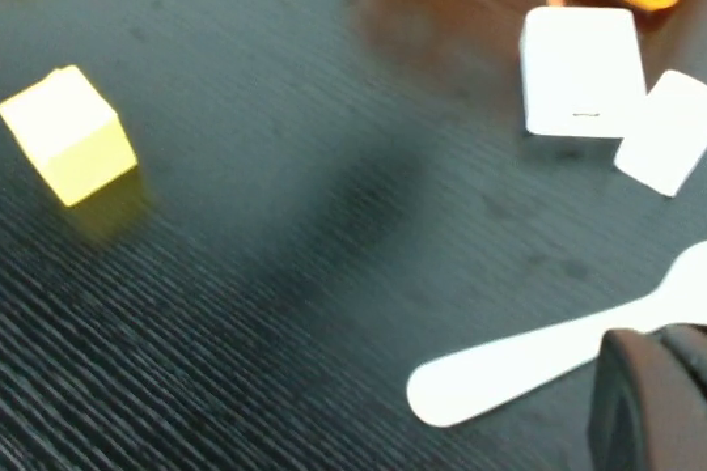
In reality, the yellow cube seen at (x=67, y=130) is 38 mm wide.
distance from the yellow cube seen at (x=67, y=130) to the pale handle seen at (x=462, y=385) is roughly 185 mm
